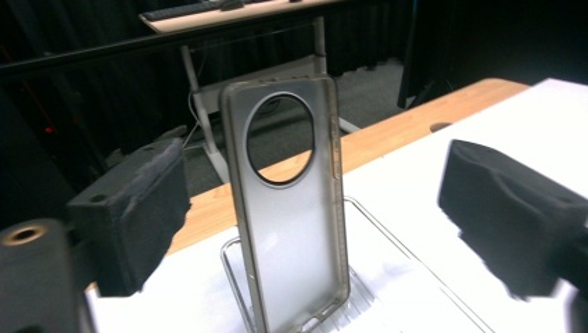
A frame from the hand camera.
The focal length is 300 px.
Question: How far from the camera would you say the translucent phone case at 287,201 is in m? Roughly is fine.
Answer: 0.2 metres or so.

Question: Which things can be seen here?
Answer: phone case, wire rack, gripper jaws, tables, dark curtain

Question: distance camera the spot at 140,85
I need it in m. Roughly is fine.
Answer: Close to 1.7 metres.

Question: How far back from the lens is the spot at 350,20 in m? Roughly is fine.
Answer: Approximately 2.2 metres.

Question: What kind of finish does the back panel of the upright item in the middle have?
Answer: frosted and see-through

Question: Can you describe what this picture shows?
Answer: A translucent phone case with a large round opening stands in a wire rack on a white surface, between two dark gripper jaws.

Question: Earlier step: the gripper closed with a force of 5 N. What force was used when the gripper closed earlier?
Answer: 5 N

